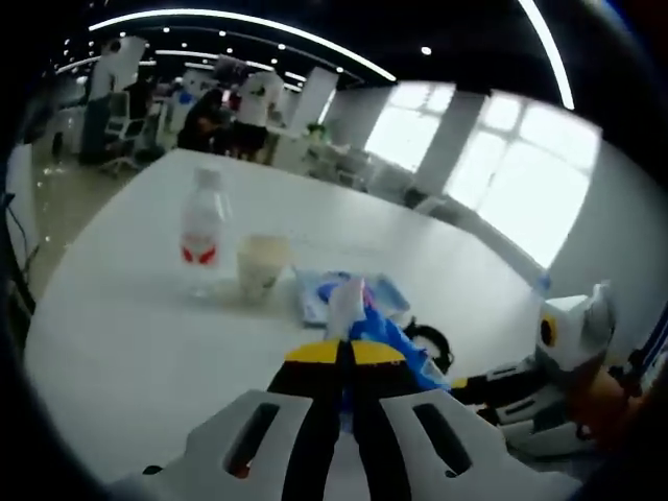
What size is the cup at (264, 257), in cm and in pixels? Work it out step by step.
True span ≈ 9.0 cm
Opposite edges: (264, 235), (264, 299)
Apparent span = 299 - 235 = 64 px
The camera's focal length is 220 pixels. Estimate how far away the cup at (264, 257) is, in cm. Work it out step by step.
Depth = focal length × true span / apparent span = 220 × 9.0 / 64 = 30.9 cm
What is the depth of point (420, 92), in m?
3.156
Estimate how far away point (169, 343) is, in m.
0.175
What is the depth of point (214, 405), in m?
0.149
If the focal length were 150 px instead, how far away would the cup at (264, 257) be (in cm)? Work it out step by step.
Depth = focal length × true span / apparent span = 150 × 9.0 / 64 = 21.1 cm
